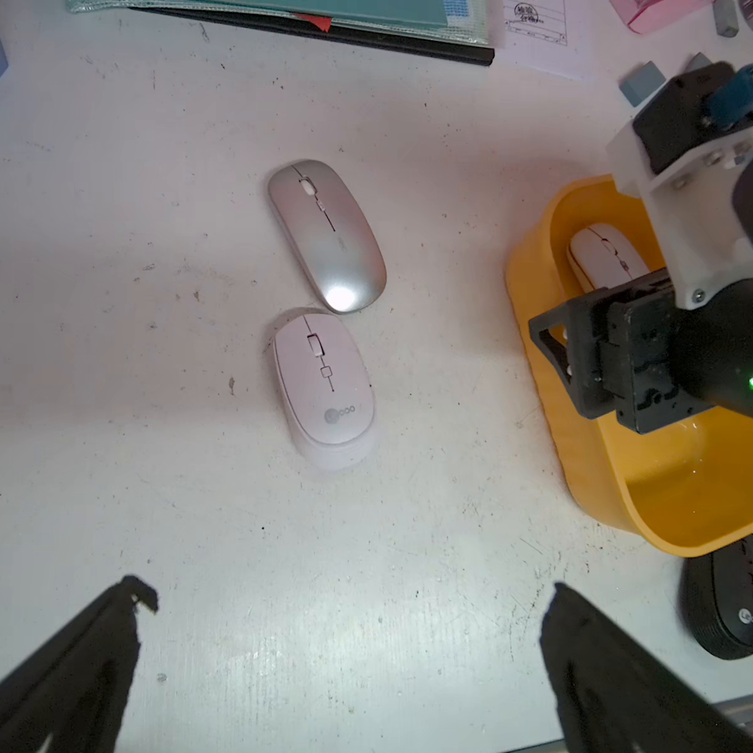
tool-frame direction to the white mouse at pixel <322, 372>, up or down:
down
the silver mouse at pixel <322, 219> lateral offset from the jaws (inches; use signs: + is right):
-0.4
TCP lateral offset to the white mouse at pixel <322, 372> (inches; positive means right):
-0.4
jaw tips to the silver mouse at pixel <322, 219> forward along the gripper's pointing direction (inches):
10.3
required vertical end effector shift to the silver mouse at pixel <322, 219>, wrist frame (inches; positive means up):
1.7
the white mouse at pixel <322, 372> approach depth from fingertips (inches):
7.2
